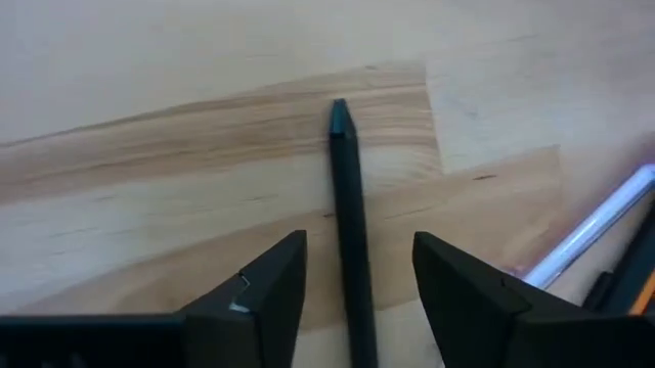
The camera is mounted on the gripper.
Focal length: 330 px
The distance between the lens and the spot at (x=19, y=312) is 10.6 cm.
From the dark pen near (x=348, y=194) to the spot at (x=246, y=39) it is 6.1 cm.
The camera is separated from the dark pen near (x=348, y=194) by 11.4 cm.
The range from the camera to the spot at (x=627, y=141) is 13.0 cm.
